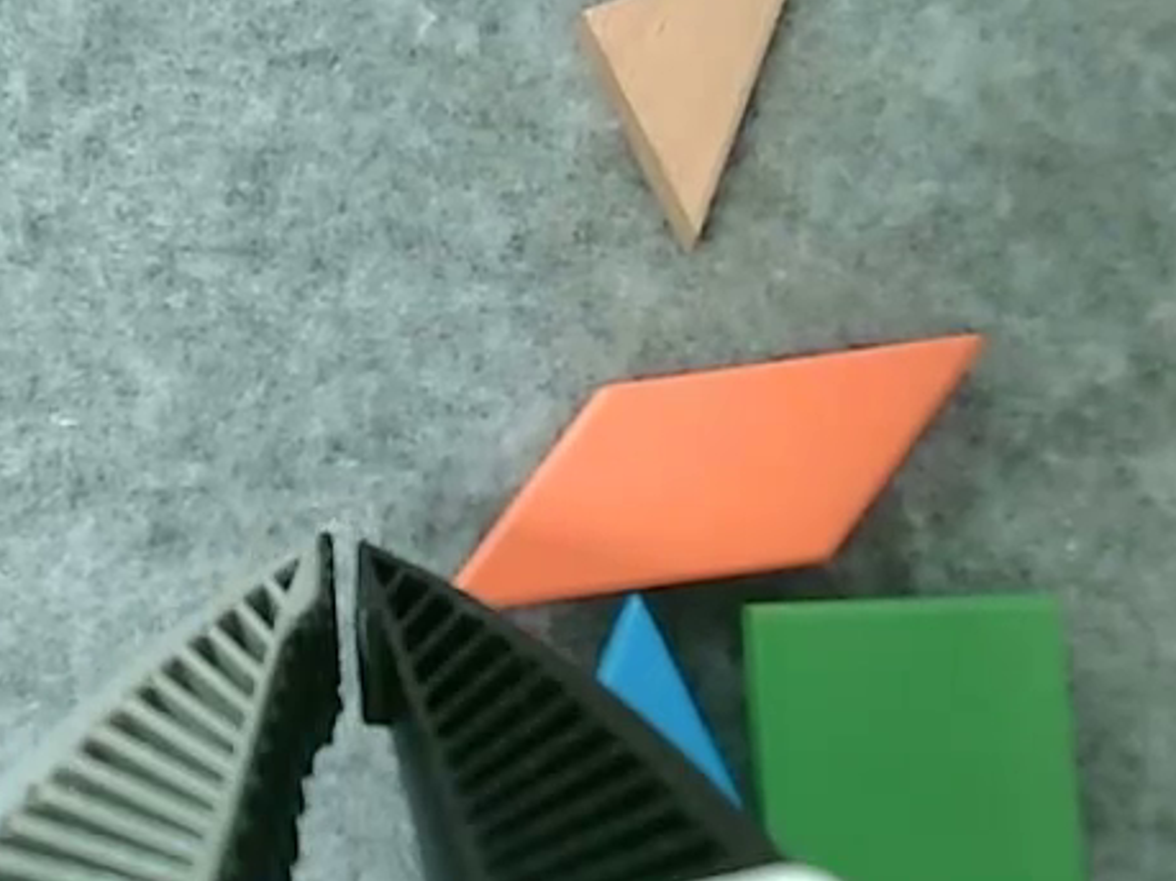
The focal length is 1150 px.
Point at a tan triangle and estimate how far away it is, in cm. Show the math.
Pixel: (690, 62)
Edges: (579, 30), (753, 93)
Size in the image = √((753 − 579)² + (93 − 30)²) = 185 px
Actual size ≈ 2.5 cm
Depth = focal length × actual size / size in the image = 1150 × 2.5 / 185 = 15.5 cm
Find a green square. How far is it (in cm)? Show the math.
Pixel: (913, 743)
Edges: (753, 765), (1075, 750)
Size in the image = √((1075 − 753)² + (765 − 750)²) = 322 px
Actual size ≈ 3.7 cm
Depth = focal length × actual size / size in the image = 1150 × 3.7 / 322 = 13.2 cm
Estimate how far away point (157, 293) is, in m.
0.159
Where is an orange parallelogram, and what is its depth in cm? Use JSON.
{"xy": [726, 472], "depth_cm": 13.7}
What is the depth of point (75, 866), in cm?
8.4
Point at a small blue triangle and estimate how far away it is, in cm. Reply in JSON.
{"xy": [657, 690], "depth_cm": 13.4}
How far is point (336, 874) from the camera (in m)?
0.146
